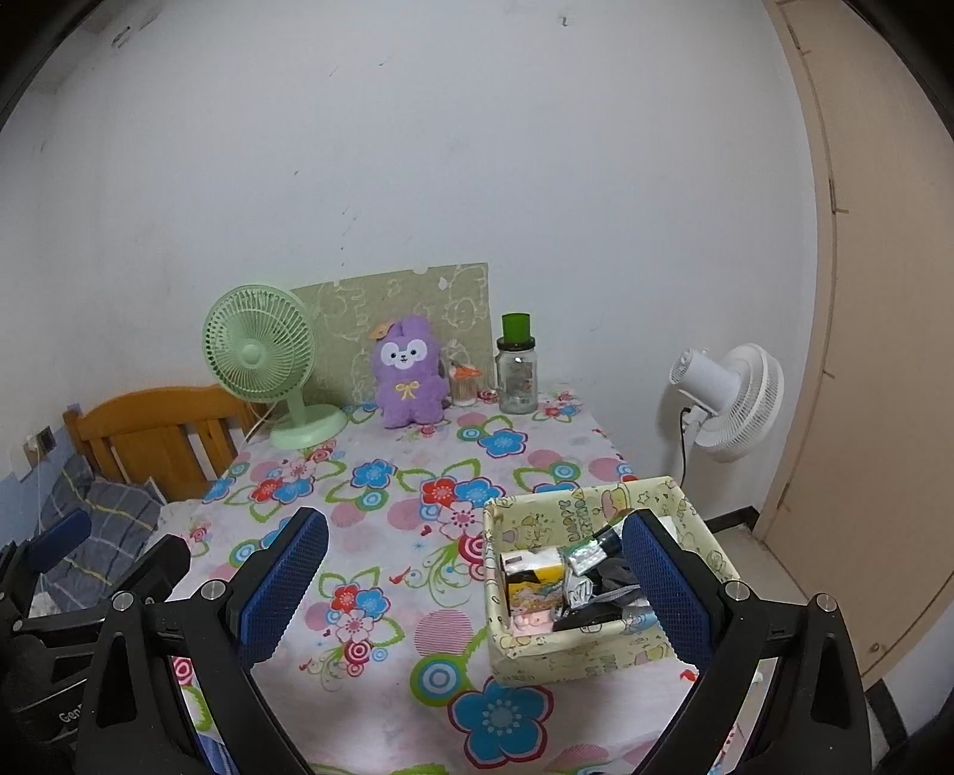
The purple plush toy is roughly 12.5 cm across.
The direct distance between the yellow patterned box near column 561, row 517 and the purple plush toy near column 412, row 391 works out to 42.1 cm.
